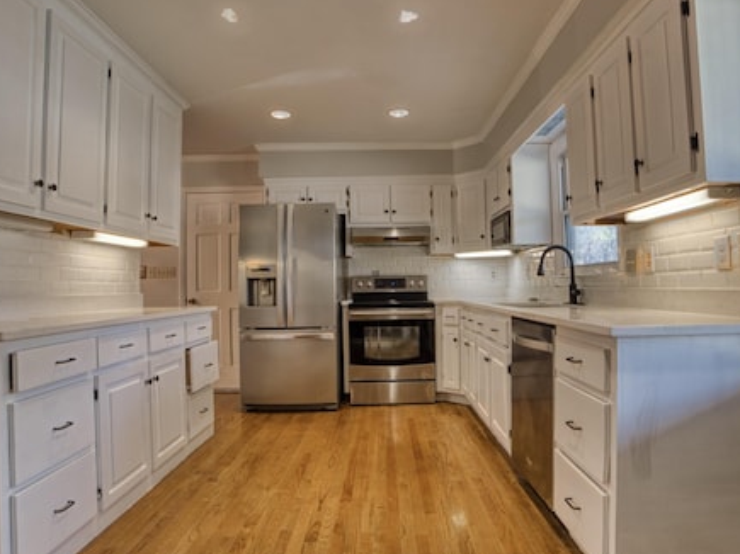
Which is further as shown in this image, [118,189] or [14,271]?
[118,189]

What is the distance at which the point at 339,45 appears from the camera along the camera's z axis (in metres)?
2.62

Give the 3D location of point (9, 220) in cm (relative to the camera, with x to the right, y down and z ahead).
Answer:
(-164, -26, 212)

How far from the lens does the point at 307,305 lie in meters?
3.90

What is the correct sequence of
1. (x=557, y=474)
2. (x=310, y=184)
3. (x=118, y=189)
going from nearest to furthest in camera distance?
(x=557, y=474) → (x=118, y=189) → (x=310, y=184)

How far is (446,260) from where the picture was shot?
456 cm

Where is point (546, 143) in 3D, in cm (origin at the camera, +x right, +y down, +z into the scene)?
(139, -105, 354)

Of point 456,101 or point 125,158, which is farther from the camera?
point 456,101

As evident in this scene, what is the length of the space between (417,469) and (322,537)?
0.82m

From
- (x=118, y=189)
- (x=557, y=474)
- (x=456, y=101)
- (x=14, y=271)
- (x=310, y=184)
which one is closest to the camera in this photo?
(x=557, y=474)

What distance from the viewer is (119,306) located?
3048 millimetres

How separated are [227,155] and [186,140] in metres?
0.58

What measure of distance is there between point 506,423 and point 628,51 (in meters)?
1.91

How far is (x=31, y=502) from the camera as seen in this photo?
1578mm

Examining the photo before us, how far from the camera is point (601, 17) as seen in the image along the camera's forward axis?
1.93 meters

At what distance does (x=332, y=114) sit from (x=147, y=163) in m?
1.46

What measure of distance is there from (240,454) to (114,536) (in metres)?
0.96

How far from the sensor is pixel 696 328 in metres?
1.39

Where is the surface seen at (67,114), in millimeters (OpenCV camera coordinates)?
(-1443, -777, 2218)

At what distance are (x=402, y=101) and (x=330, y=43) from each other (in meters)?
0.92

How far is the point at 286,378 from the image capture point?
12.7ft

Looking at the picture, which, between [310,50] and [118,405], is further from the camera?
[310,50]

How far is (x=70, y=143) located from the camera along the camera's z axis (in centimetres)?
225
